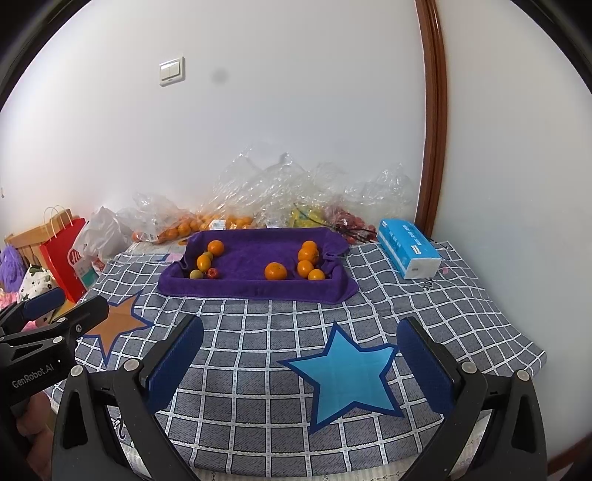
Taking the surface at [187, 357] as the reference, the small red fruit located at [213, 273] is farther away by 34.8 centimetres.
The camera's distance to the surface at [399, 313] comes out to 34.9 centimetres.
Measured in 3D, the distance from the blue tissue box located at [407, 254] to the small green fruit located at [195, 274] is 41.9 centimetres.
From where the picture was taken, the purple cloth-lined tray located at [255, 291] is about 39.1 centimetres away.
Of the surface at [387, 133] and the small green fruit located at [195, 274], the one farther from the camera is the surface at [387, 133].
